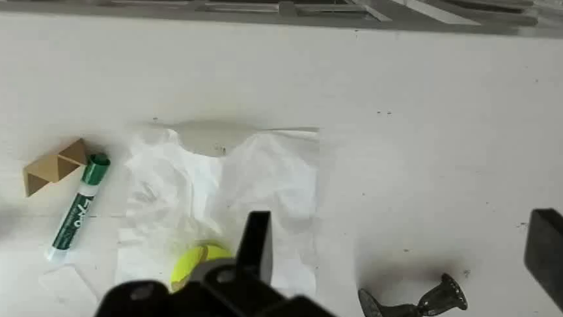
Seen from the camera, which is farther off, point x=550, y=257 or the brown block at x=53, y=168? The brown block at x=53, y=168.
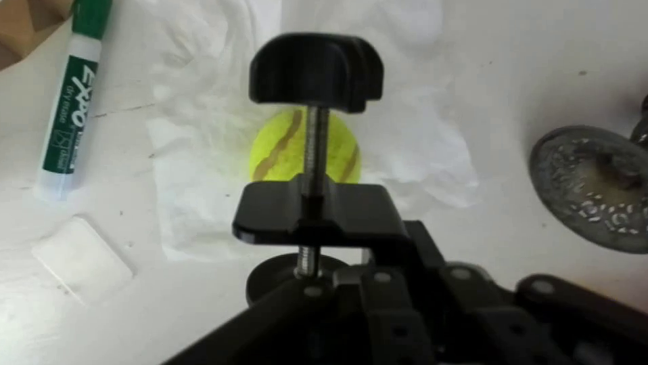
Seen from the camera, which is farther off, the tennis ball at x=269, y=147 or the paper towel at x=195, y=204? The paper towel.
